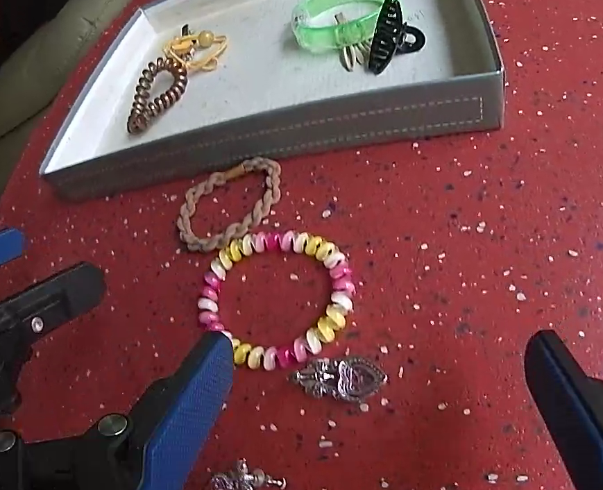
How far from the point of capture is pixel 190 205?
224 millimetres

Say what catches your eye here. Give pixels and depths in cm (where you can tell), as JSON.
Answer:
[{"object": "bead bracelet", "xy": [277, 299]}, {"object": "tray", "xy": [277, 128], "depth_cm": 20.0}, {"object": "braided bracelet", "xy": [230, 205]}]

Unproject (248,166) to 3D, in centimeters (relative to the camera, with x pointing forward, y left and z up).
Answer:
(21.9, 2.8, 4.0)

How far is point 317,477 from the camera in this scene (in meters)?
0.142

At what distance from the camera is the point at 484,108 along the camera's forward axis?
17.4 cm

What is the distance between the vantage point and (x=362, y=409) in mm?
149

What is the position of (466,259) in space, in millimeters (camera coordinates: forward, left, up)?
(162, -66, -6)

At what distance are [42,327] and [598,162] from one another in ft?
0.790

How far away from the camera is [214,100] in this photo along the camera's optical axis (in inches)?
10.58

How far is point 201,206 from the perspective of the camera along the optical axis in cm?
22.8

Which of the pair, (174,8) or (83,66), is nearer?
(174,8)

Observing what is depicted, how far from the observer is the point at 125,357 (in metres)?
0.199

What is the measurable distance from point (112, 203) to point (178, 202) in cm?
6.1

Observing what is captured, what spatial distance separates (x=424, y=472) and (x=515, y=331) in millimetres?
62

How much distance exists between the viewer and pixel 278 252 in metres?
0.196

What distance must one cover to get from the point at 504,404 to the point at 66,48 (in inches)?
40.68

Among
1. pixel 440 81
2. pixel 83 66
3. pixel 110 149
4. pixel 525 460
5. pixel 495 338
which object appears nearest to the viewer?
pixel 525 460

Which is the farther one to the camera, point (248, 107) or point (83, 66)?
point (83, 66)
